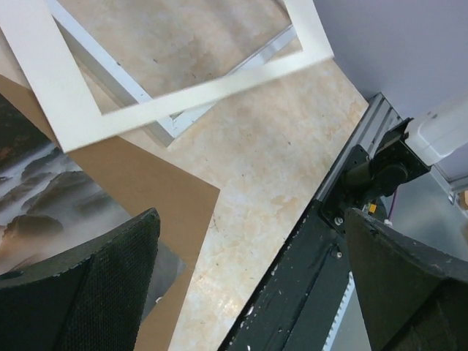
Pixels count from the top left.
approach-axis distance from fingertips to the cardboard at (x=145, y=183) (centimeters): 14
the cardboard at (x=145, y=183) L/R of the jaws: left
